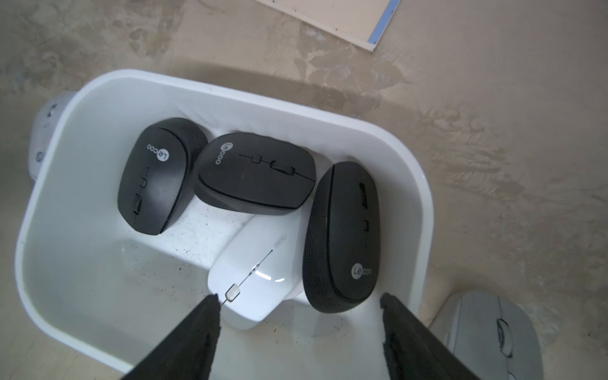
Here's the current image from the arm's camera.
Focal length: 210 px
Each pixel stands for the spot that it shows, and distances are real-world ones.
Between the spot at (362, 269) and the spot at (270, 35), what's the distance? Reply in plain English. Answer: About 8.5 inches, straight-line.
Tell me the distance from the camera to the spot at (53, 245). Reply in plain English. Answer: Estimated at 5.8 inches.
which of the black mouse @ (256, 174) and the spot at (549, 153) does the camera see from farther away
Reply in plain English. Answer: The spot at (549, 153).
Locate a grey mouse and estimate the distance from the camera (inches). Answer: (493, 336), 5.5 inches
